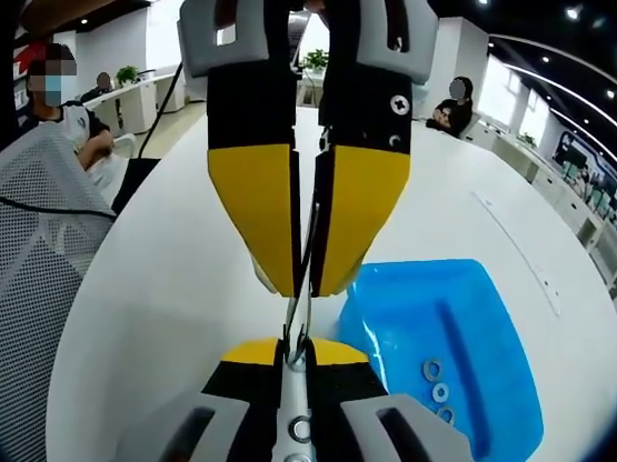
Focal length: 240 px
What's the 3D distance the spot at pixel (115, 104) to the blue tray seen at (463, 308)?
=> 390.3 centimeters
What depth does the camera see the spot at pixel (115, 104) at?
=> 209.9 centimeters
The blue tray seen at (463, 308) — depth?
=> 16.0 centimeters
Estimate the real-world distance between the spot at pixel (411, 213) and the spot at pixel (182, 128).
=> 317.8 centimeters
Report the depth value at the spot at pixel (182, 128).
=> 256.3 centimeters
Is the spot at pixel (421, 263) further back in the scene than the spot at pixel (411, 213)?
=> no
